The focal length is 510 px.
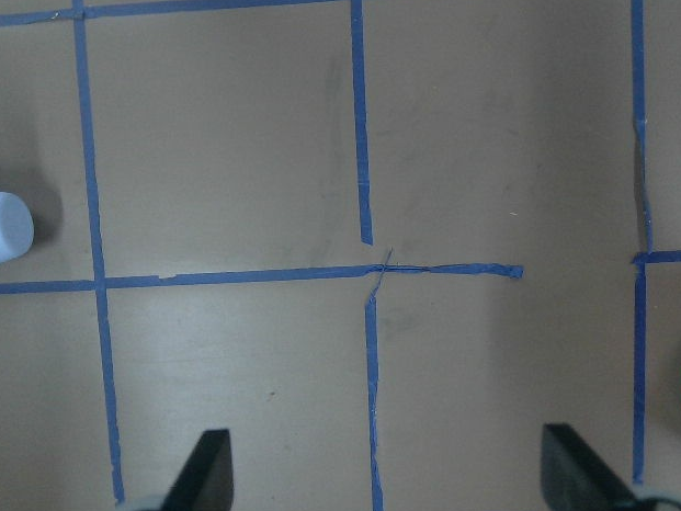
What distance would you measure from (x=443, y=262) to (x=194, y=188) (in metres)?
0.231

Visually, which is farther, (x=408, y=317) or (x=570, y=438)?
(x=408, y=317)

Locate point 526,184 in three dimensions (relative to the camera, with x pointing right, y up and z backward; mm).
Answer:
(163, 62, -443)

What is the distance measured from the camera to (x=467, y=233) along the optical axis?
1.472 ft

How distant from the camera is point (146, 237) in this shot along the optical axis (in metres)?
0.461

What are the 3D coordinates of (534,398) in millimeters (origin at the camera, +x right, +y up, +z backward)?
(175, -129, -457)

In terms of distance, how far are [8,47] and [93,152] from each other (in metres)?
0.120

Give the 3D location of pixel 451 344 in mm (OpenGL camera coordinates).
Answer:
(99, -80, -457)

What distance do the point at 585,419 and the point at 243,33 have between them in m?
0.457

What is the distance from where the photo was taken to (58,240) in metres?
0.465

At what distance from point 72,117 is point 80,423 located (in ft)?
0.922

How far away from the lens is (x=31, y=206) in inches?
18.25

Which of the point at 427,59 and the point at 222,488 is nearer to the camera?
the point at 222,488

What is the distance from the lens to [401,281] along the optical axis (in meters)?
0.454

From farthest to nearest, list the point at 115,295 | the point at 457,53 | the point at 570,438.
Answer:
1. the point at 115,295
2. the point at 457,53
3. the point at 570,438

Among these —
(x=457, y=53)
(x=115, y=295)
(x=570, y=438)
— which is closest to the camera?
(x=570, y=438)

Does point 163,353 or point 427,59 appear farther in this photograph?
point 163,353

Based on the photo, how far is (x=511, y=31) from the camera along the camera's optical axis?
43.5 cm

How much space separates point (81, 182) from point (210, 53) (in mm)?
163

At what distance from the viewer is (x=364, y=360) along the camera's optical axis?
1.513 ft

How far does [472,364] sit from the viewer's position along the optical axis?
1.500ft

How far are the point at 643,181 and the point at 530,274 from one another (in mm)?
126

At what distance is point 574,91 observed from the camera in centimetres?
43.6
